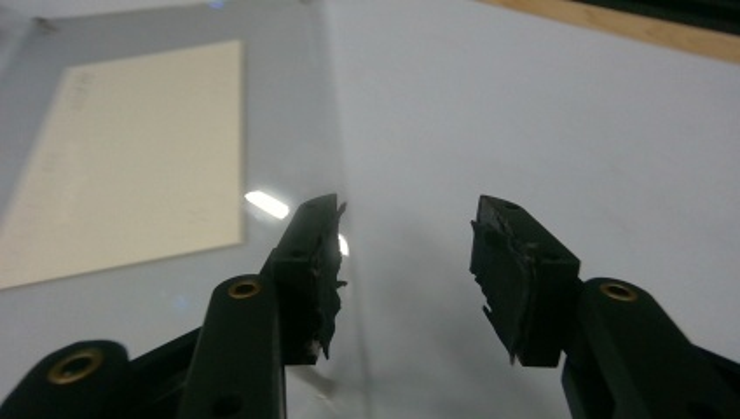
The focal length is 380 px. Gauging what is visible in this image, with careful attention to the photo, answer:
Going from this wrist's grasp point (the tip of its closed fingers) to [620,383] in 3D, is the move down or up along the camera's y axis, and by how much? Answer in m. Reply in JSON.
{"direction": "down", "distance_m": 0.018}

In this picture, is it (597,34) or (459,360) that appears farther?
(597,34)

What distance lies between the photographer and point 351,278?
18.2 centimetres

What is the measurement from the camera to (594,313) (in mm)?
64

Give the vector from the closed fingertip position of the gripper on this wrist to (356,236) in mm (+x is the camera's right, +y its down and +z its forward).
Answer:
(-15, 8, 83)

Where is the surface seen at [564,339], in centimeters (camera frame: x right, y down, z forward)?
(3.9, 2.6, 7.5)

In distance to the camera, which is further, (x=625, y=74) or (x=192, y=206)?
(x=625, y=74)

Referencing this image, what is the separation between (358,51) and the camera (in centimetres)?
28.3

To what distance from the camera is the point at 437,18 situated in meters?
0.303

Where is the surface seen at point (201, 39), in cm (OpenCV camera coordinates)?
(-13.5, -13.7, 30.3)

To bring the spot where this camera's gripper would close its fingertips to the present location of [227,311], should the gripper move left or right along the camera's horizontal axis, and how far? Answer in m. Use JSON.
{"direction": "left", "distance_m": 0.033}

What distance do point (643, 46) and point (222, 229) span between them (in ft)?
1.016

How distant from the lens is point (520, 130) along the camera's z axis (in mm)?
230

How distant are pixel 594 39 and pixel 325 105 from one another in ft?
0.669

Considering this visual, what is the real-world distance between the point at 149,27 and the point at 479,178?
0.303 m

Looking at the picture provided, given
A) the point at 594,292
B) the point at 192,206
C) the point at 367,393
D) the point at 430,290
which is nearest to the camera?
the point at 594,292

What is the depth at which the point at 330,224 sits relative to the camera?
0.093 m

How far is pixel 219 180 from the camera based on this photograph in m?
0.220

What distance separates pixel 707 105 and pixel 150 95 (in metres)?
0.366

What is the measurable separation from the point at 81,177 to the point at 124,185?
3.2cm

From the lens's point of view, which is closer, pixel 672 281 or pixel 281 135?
pixel 672 281

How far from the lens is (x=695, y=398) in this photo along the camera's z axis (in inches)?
1.87

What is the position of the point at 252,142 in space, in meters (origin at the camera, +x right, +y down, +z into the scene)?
(-0.073, -0.042, 0.236)

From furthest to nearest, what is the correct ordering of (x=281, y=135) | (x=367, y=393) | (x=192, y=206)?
(x=281, y=135)
(x=192, y=206)
(x=367, y=393)

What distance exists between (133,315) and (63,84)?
8.26 inches

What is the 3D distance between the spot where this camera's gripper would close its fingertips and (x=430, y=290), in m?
0.074

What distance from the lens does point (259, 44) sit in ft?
0.968
